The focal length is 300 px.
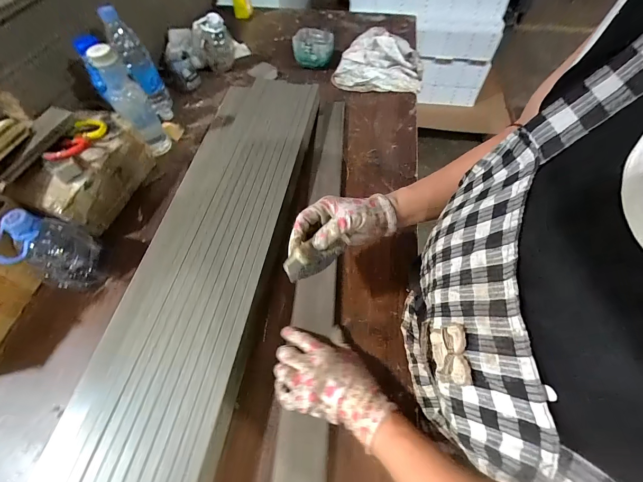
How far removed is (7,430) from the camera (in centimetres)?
39.2

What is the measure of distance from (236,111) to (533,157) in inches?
25.46

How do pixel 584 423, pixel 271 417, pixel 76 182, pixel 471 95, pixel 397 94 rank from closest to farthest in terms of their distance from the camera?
1. pixel 584 423
2. pixel 271 417
3. pixel 76 182
4. pixel 397 94
5. pixel 471 95

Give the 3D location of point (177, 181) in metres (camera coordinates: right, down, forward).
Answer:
(-0.303, -0.126, 0.628)

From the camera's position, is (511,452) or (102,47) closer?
(511,452)

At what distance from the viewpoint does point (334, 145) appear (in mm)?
653

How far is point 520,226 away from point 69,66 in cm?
90.2

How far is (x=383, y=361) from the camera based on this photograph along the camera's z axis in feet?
1.406

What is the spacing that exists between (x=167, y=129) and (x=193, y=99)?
136mm

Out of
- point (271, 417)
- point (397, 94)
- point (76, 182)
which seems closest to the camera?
point (271, 417)

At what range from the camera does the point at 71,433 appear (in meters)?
0.388

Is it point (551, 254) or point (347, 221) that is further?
point (347, 221)

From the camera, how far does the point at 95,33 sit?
2.015 ft

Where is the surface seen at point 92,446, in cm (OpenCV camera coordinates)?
(-29.4, 26.4, 38.2)

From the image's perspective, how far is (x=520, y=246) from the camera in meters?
0.201

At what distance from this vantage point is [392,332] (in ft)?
1.476

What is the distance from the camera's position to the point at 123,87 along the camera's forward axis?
0.561 m

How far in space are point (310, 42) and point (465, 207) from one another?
28.55 inches

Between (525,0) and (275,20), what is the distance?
1627 mm

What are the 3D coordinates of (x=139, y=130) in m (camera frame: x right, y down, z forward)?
(-0.375, -0.227, 0.612)

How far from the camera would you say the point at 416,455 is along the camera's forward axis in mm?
304

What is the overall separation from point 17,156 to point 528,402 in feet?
2.419

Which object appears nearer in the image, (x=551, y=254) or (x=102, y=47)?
(x=551, y=254)
